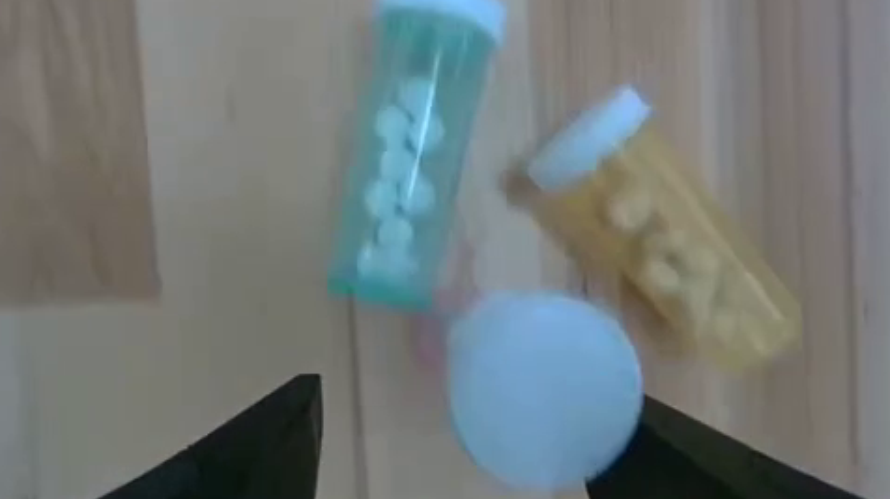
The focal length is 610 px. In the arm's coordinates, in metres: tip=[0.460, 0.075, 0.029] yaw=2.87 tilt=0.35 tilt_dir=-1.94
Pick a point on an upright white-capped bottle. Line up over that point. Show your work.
Upright white-capped bottle: at (541, 387)
Spot straight below the gripper: (451, 398)
Offset right in the picture ≈ 0.007 m
Offset up in the picture ≈ 0.007 m
Picture right, in the arm's axes = (cos(yaw), sin(yaw)) = (cos(2.87), sin(2.87)) = (-0.963, 0.268)
Picture up, in the arm's axes = (-sin(yaw), cos(yaw)) = (-0.268, -0.963)
Move = offset right × picture right + offset up × picture up = 0.007 × (-0.963, 0.268) + 0.007 × (-0.268, -0.963) = (-0.009, -0.005) m
Goal = tip + move = (0.460, 0.075) + (-0.009, -0.005) = (0.451, 0.070) m
Length of the move = √((-0.009)² + (-0.005)²) = 0.010 m
Lined up to begin with (within 0.02 m)? 0.010 < 0.02, so yes
